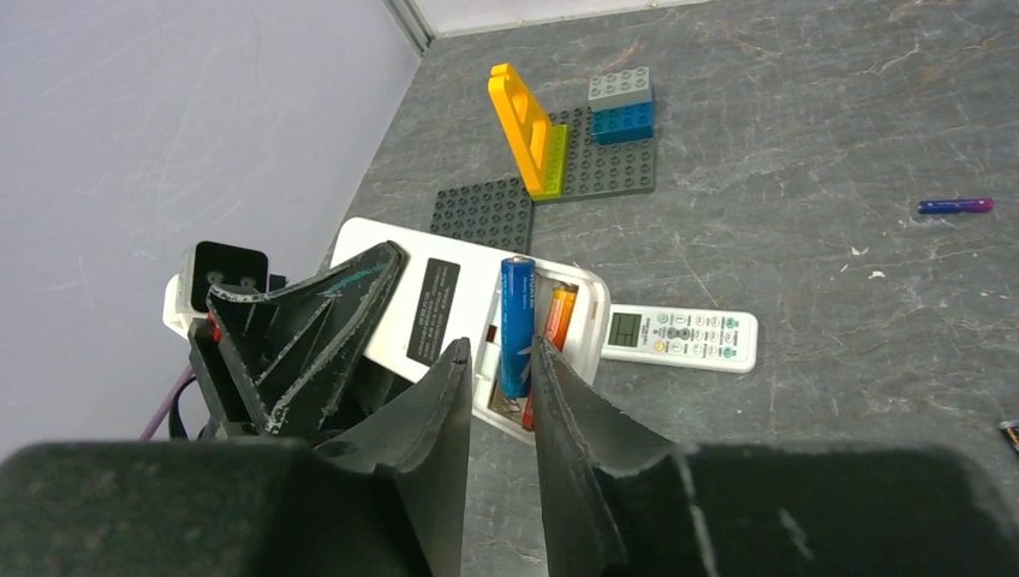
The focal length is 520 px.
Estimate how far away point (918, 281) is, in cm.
39.6
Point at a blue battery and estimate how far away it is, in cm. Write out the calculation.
Position in the image: (518, 267)
Edges: (517, 398), (518, 256)
Span in the image = √((518 − 517)² + (398 − 256)²) = 142 px
True span ≈ 4.2 cm
Depth = focal length × true span / span in the image = 520 × 4.2 / 142 = 15.4 cm
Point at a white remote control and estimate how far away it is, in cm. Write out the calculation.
Position in the image: (680, 337)
Edges: (678, 365), (683, 309)
Span in the image = √((683 − 678)² + (365 − 309)²) = 56 px
True span ≈ 4.8 cm
Depth = focal length × true span / span in the image = 520 × 4.8 / 56 = 44.6 cm
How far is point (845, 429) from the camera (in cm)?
37.1
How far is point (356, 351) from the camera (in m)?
0.20
